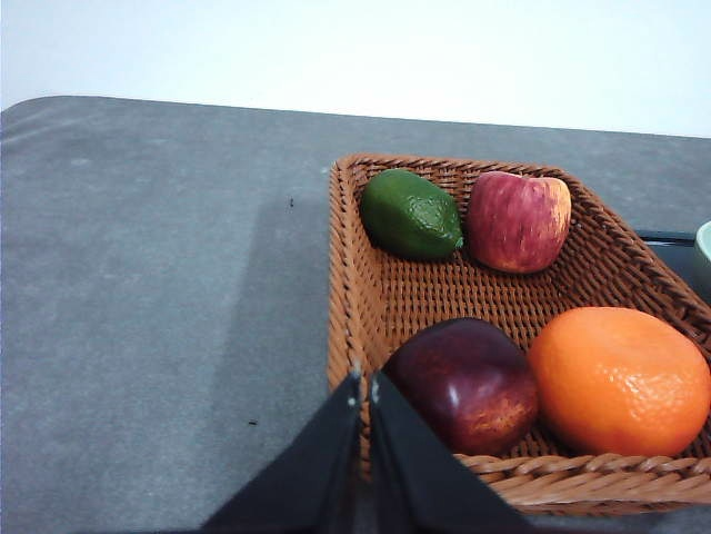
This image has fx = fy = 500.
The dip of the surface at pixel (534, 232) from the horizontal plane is 73 deg.
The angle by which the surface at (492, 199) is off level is 63 deg.
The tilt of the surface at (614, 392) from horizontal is 45 deg.
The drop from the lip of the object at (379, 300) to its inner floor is 6 cm.
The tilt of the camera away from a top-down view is 57 deg.
